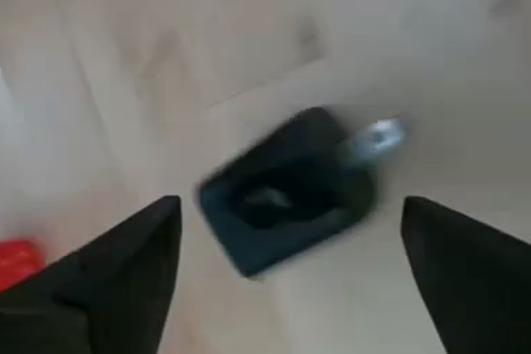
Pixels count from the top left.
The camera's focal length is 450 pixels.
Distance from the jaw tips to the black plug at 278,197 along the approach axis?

about 0.006 meters

